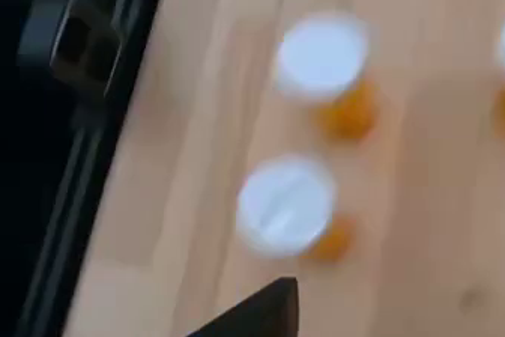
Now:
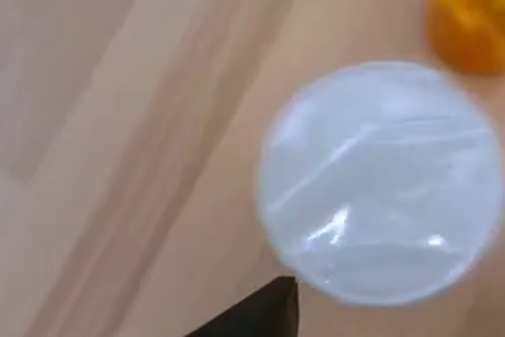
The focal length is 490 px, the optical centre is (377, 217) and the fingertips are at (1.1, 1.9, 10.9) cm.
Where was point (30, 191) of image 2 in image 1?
[148, 279]
